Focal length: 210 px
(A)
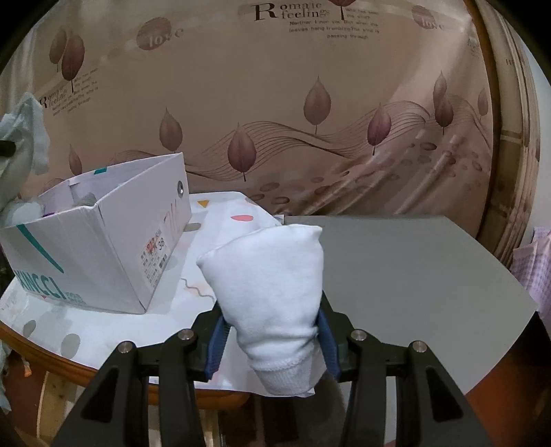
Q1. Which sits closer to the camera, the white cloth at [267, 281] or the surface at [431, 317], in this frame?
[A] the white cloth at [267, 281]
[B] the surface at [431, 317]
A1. [A]

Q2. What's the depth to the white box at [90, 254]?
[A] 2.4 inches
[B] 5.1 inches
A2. [B]

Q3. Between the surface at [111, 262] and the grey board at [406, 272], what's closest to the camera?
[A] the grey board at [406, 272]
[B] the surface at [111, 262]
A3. [B]

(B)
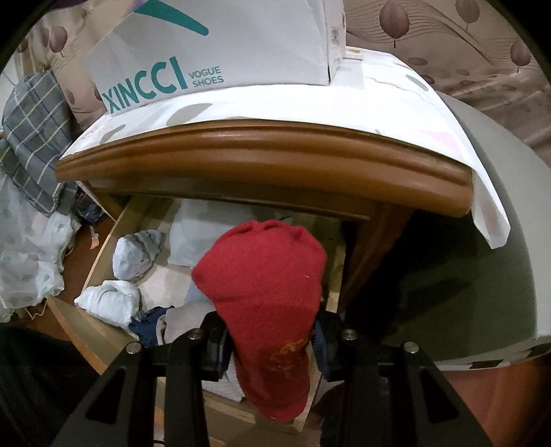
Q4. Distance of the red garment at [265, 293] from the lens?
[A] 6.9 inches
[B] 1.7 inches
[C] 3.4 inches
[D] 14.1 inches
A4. [C]

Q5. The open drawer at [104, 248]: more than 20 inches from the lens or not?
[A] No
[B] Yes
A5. [A]

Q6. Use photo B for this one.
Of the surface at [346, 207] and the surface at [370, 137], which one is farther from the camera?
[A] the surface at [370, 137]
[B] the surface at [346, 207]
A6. [B]

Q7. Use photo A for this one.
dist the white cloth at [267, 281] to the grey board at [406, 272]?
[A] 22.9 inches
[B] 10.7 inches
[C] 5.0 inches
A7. [B]

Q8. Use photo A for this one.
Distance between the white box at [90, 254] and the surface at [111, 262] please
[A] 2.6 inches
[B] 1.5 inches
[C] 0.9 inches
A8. [C]

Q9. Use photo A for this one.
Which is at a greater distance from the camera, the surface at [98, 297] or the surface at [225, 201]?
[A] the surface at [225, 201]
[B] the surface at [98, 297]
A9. [A]

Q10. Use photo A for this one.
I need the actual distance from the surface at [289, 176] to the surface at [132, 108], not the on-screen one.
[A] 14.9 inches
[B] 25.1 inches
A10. [A]

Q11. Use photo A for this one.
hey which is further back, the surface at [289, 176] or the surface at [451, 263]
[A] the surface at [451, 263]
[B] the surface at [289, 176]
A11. [B]

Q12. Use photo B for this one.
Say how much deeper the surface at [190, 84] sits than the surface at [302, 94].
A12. 1.4 inches

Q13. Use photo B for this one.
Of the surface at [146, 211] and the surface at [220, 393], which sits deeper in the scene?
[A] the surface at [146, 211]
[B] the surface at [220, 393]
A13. [A]

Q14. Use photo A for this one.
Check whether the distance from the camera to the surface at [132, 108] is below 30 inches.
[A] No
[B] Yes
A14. [B]

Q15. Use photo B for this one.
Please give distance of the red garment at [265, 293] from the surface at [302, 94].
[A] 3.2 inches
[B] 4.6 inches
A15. [B]

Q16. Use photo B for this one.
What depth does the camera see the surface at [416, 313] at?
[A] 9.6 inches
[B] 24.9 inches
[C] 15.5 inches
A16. [A]

